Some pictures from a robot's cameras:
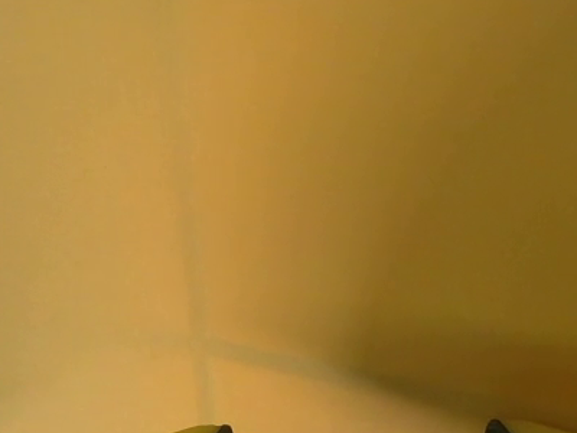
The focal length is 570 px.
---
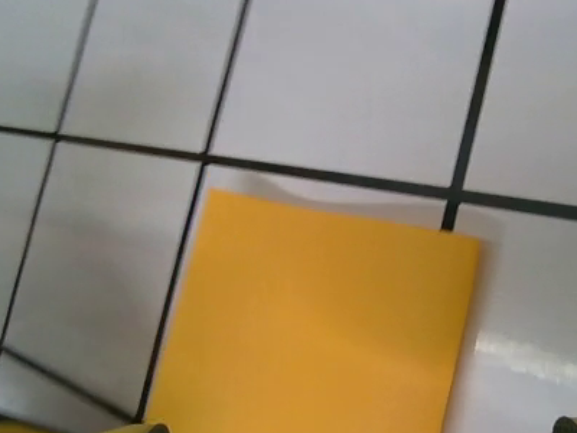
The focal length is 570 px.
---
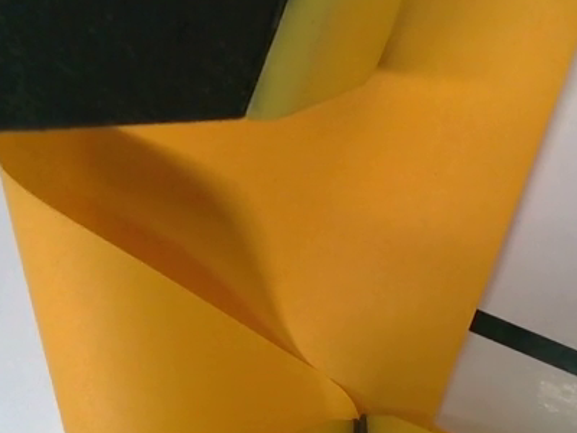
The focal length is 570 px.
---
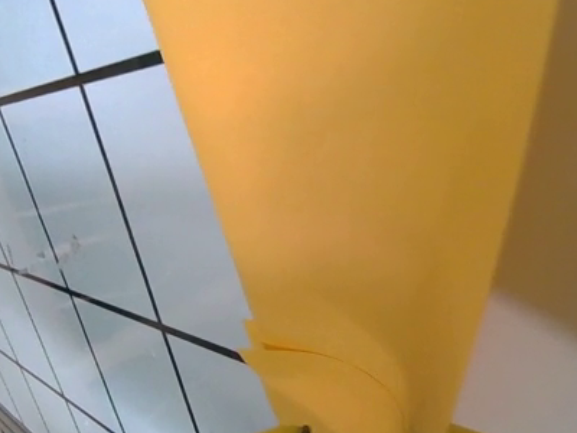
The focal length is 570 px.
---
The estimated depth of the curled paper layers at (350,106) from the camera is 11.0 cm.
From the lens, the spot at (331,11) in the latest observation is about 10.7 cm away.
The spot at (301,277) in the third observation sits 10.1 cm from the camera.
